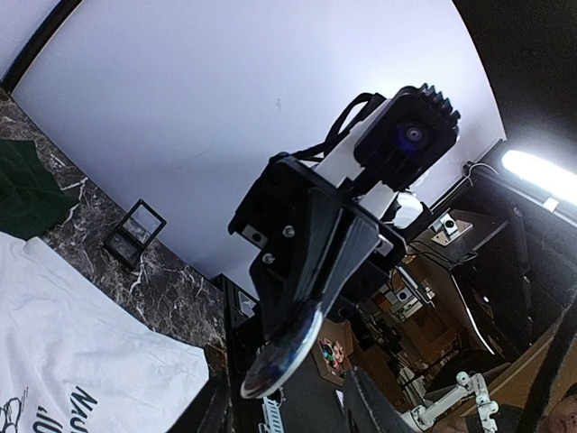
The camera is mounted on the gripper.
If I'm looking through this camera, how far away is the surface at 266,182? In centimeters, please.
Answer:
17.4cm
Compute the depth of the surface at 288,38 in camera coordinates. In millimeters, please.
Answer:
579mm
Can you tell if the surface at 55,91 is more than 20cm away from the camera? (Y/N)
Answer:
Y
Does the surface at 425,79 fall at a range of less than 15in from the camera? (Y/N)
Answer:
N
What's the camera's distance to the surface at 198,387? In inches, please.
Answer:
15.5in
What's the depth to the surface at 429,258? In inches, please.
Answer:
32.5in
